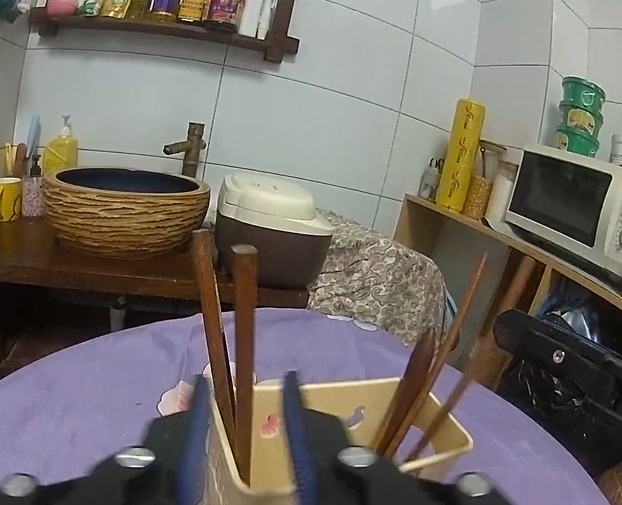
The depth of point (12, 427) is 25.0 centimetres.
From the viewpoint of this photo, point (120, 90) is 93.1 centimetres away.
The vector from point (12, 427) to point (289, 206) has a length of 56.2 centimetres.
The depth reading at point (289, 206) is 70.2 centimetres.
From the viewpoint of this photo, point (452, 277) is 134.1 centimetres away.
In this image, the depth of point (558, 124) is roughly 94.4 centimetres.
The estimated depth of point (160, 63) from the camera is 94.9 centimetres.
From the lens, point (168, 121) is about 101.0 centimetres away.
